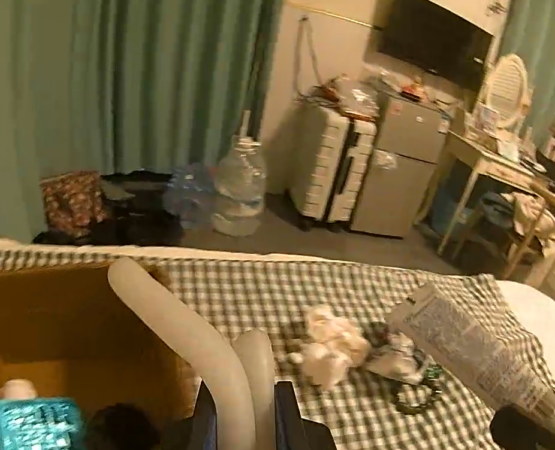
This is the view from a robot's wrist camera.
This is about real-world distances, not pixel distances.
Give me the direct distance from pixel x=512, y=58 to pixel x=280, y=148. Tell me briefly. Close to 5.4 ft.
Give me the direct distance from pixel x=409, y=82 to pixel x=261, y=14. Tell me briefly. Close to 3.0 ft.
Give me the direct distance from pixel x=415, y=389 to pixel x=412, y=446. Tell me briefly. Close to 0.3 ft.
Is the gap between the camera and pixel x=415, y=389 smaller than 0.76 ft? no
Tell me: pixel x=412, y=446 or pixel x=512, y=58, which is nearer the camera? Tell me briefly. Going with pixel x=412, y=446.
